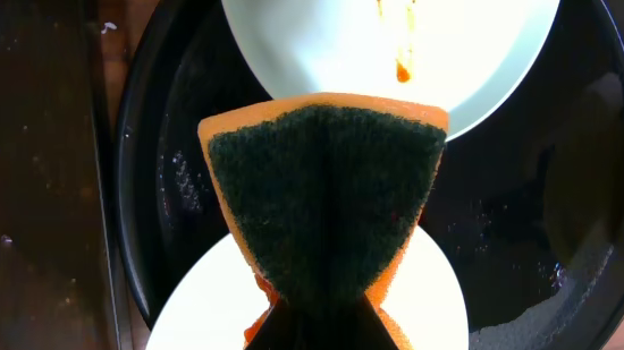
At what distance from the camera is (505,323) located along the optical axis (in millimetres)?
262

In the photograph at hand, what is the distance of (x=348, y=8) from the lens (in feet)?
0.609

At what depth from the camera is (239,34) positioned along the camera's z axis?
0.532 ft

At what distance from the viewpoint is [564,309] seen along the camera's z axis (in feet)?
0.897

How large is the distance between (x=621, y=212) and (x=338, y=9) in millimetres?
261

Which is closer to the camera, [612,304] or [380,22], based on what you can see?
[380,22]

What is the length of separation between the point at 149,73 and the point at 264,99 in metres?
0.057

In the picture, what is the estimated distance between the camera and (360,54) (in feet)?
0.639

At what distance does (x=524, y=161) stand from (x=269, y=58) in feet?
0.599

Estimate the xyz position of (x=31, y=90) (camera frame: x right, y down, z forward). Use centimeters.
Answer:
(-13.1, -4.0, 17.3)

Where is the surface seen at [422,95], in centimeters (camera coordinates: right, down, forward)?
(6.4, -4.6, 21.1)

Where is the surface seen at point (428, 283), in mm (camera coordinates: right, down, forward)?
(70, 66, 222)

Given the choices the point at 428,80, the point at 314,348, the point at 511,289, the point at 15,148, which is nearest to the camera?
the point at 314,348

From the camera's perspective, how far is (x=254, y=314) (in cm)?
20.4

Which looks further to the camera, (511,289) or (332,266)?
(511,289)

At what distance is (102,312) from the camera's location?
0.197m

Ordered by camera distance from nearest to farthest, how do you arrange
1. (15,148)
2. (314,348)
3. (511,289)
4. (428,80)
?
(314,348), (15,148), (428,80), (511,289)

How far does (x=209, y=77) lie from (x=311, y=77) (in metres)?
0.053

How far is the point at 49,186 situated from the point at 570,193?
320 millimetres

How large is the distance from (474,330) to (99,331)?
23.6cm

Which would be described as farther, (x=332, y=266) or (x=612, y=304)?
(x=612, y=304)

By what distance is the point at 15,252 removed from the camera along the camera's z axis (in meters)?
0.184

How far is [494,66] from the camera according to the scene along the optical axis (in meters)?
0.211
